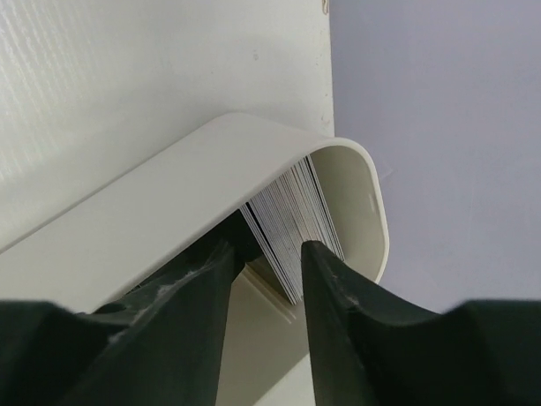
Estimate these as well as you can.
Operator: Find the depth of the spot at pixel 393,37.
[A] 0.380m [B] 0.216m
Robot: B
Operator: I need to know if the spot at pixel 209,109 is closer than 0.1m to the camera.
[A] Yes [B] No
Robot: B
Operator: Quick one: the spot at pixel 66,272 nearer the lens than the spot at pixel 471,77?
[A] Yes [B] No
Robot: A
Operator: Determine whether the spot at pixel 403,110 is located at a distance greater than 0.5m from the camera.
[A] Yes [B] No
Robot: B
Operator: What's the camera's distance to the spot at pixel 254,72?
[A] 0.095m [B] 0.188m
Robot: B
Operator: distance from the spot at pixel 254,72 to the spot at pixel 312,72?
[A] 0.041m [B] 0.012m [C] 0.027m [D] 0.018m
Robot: A
